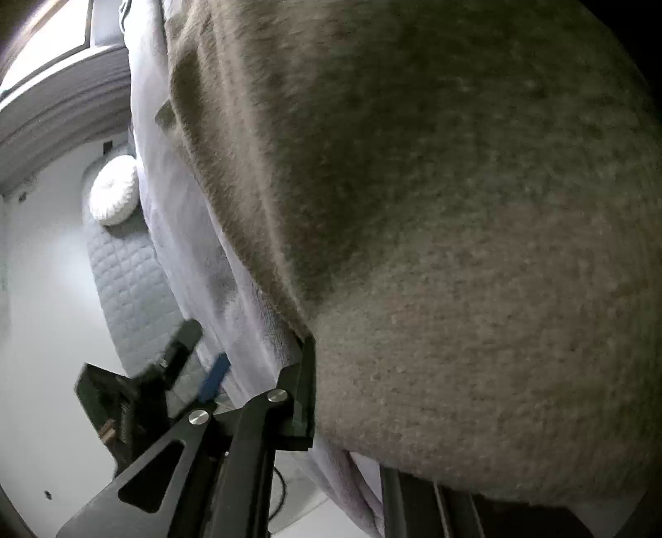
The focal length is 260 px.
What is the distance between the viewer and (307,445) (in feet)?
0.22

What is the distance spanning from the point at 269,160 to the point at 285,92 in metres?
0.03

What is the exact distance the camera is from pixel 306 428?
7.0 centimetres

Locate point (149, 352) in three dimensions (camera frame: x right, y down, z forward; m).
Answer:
(-0.873, 0.359, 1.008)

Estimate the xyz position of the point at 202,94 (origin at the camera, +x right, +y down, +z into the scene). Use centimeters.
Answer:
(-6.7, -10.0, 9.8)

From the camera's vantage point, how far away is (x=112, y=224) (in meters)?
0.90

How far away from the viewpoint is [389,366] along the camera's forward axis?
0.07 meters

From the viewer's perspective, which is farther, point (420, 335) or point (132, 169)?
point (132, 169)

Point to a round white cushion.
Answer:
[113,194]

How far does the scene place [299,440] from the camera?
0.07 metres

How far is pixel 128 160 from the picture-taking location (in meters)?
0.85

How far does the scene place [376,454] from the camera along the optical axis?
66 millimetres

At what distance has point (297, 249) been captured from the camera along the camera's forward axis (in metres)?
0.09

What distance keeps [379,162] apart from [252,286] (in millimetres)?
87

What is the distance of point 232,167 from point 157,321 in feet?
4.09

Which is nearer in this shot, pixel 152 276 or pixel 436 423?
pixel 436 423

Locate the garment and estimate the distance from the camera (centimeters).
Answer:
(455, 231), 5.7 centimeters

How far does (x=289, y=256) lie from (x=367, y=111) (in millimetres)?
56

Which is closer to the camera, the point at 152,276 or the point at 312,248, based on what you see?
the point at 312,248
